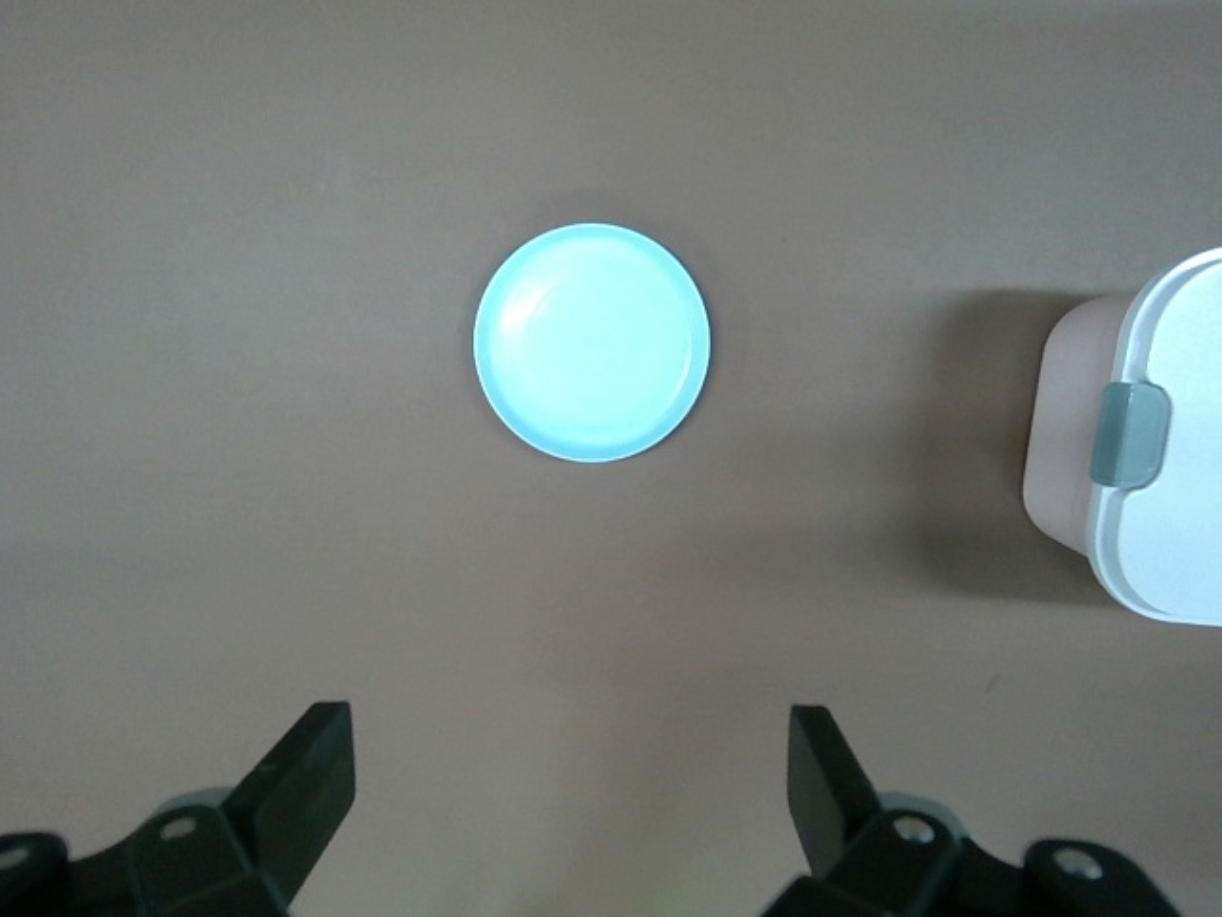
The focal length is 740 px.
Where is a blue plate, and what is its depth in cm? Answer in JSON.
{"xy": [592, 323], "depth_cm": 59.0}
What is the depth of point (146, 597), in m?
0.632
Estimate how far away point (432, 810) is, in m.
0.662
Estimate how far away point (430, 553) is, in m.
0.626
